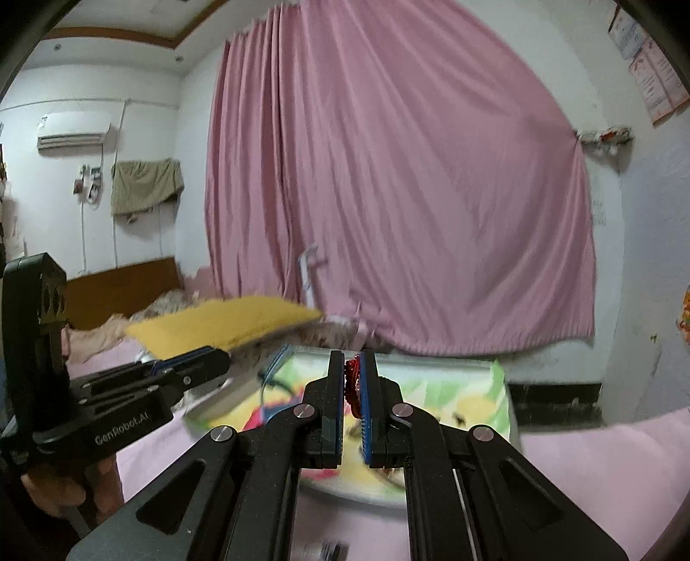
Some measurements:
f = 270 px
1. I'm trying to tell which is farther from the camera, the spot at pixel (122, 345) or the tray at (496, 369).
the spot at pixel (122, 345)
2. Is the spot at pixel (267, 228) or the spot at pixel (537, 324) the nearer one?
the spot at pixel (537, 324)
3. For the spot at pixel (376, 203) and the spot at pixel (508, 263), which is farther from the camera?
the spot at pixel (376, 203)
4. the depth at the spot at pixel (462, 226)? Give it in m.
1.108 metres
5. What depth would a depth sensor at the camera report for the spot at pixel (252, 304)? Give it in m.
0.881 metres
